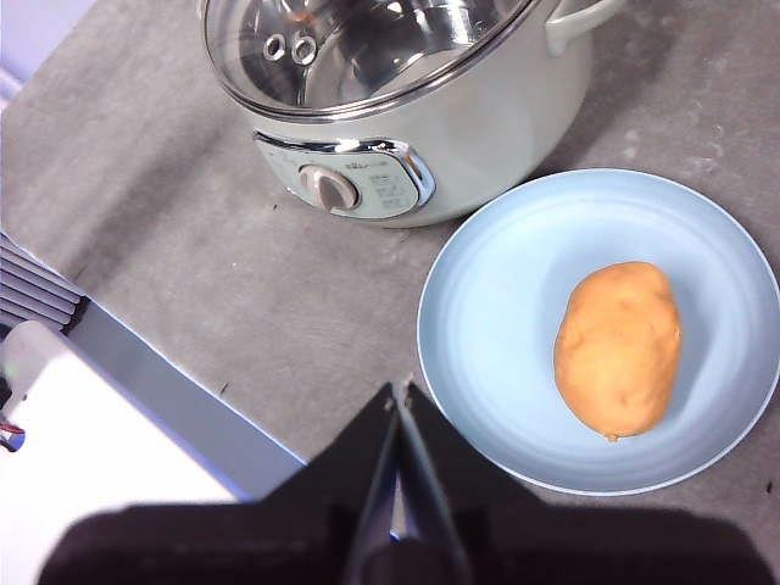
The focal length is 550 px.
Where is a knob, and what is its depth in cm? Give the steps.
Pixel: (332, 191)
Opposite edges: (298, 174), (357, 204)
Apparent size = √((357 − 298)² + (204 − 174)²) = 66 px
Actual size ≈ 4.1 cm
Distance = focal length × actual size / apparent size = 550 × 4.1 / 66 = 34.2 cm
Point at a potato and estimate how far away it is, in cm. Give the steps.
Pixel: (618, 340)
Opposite edges: (617, 265), (617, 438)
Apparent size = 438 − 265 = 173 px
Actual size ≈ 9.0 cm
Distance = focal length × actual size / apparent size = 550 × 9.0 / 173 = 28.6 cm
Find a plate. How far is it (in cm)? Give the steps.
Pixel: (505, 274)
Opposite edges: (598, 170), (598, 494)
Apparent size = 494 − 170 = 324 px
Actual size ≈ 19.7 cm
Distance = focal length × actual size / apparent size = 550 × 19.7 / 324 = 33.4 cm
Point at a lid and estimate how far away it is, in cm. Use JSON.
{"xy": [290, 57], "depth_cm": 40.1}
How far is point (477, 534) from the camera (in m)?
0.06
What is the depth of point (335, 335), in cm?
40.2
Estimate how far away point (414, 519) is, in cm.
10.6
